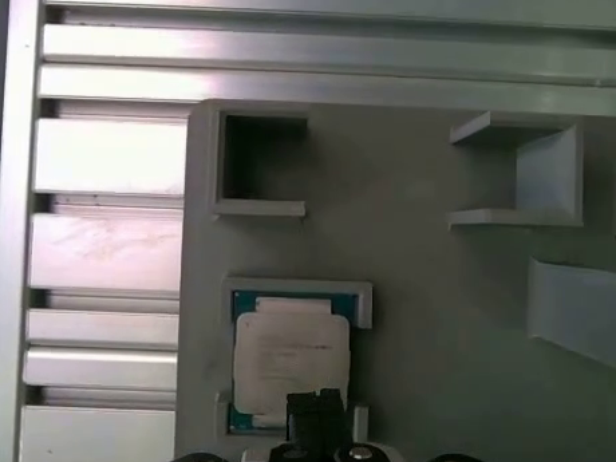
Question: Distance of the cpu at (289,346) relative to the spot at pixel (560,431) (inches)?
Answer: ~4.7 inches.

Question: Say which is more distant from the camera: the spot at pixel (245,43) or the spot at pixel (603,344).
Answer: The spot at pixel (245,43).

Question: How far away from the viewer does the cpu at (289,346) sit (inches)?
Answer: ~7.9 inches.

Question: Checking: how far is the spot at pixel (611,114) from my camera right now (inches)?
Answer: ~9.0 inches.

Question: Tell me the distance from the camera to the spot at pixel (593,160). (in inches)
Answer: ~8.8 inches.

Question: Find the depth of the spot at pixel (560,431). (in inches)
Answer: ~8.8 inches.

